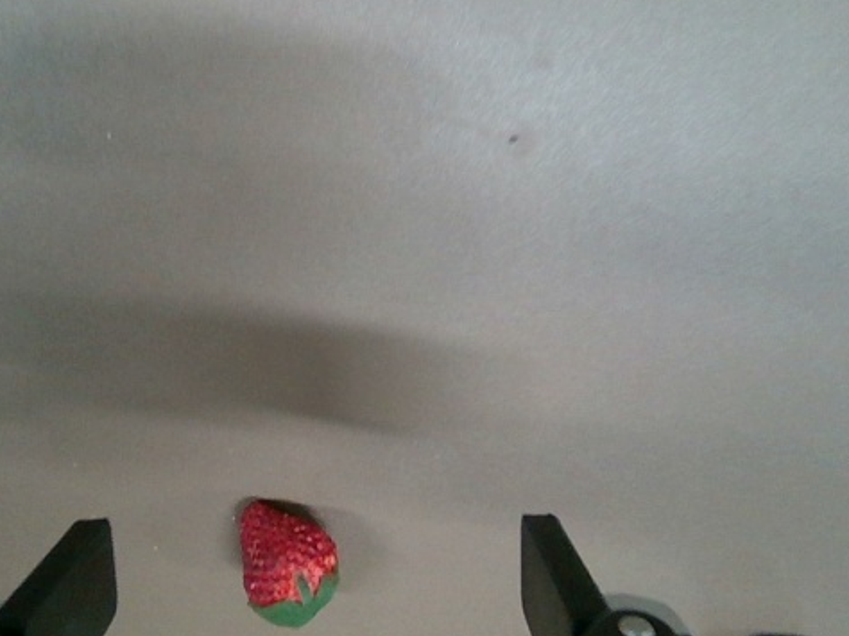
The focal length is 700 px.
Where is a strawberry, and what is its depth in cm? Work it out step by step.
Position in the image: (285, 547)
Opposite edges: (244, 563), (337, 563)
Span in the image = 337 - 244 = 93 px
Physical span ~ 2.8 cm
Distance = focal length * physical span / span in the image = 700 * 2.8 / 93 = 21.1 cm
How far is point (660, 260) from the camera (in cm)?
20.9
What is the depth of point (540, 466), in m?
0.226
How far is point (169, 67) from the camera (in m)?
0.191
